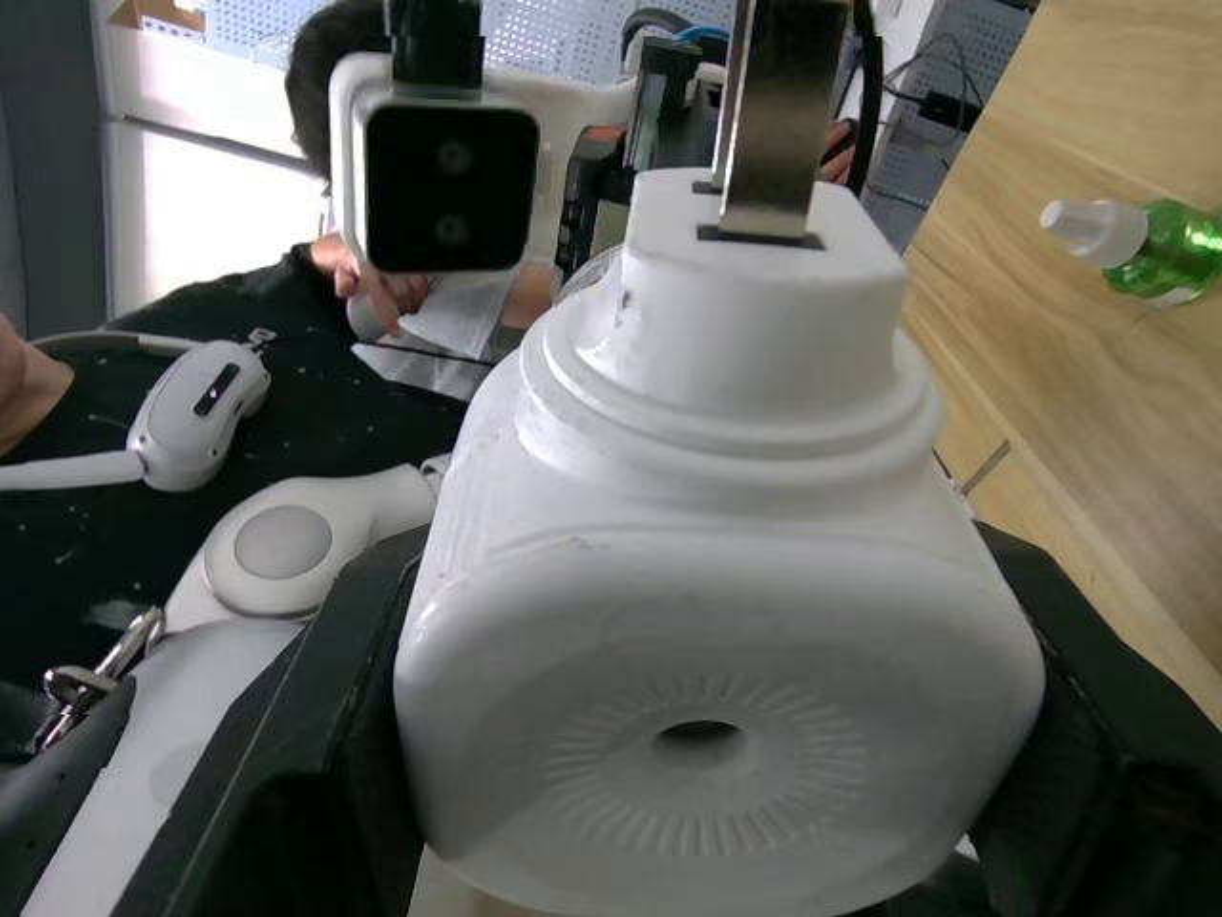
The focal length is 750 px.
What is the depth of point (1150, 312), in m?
0.378
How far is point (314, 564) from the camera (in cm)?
29.3
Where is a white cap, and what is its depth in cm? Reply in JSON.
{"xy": [1104, 230], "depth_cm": 34.0}
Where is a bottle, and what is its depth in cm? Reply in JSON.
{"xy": [1156, 249], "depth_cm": 34.1}
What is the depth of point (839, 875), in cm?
7.7
